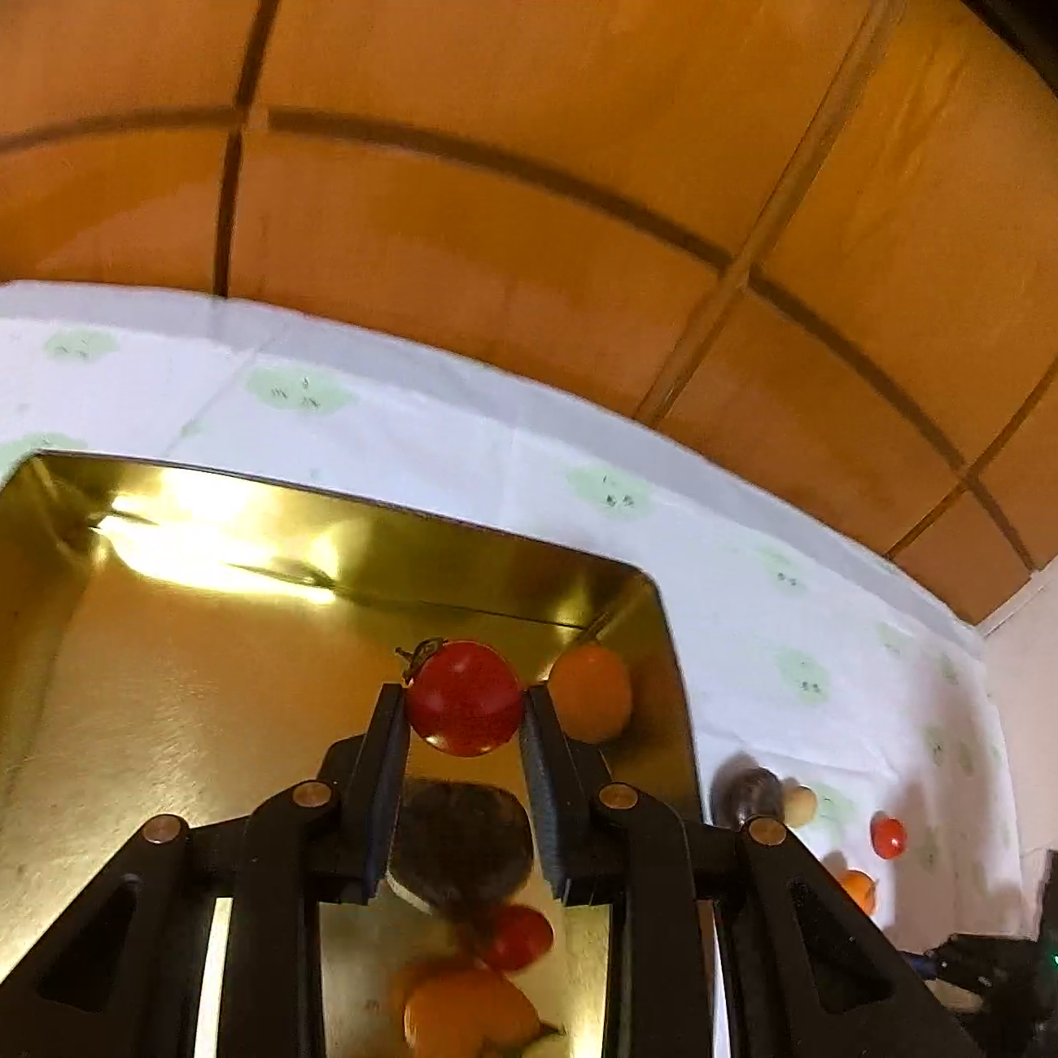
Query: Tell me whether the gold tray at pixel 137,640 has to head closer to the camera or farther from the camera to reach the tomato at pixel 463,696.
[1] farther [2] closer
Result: 2
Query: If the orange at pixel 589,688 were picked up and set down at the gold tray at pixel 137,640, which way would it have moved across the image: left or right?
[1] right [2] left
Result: 2
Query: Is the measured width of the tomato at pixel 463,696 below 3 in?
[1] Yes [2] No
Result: 1
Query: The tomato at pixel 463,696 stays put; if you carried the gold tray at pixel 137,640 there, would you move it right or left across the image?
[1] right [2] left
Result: 1
